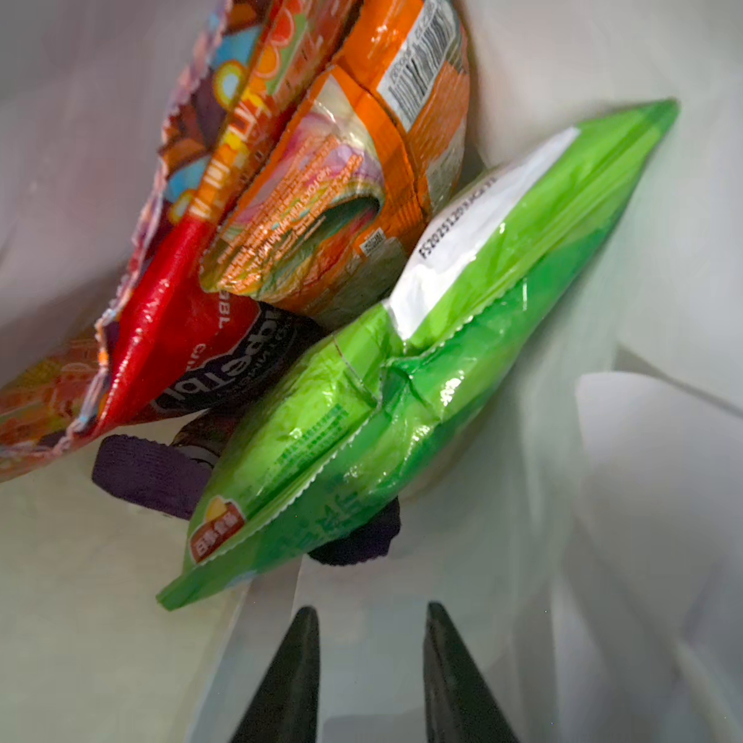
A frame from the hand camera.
fingertip advance needed to reach the orange packet at (363, 179) (millimetres) = 75
the orange packet at (363, 179) alignment move from the tool axis (millimetres; count right and up as positive) = 0, 83
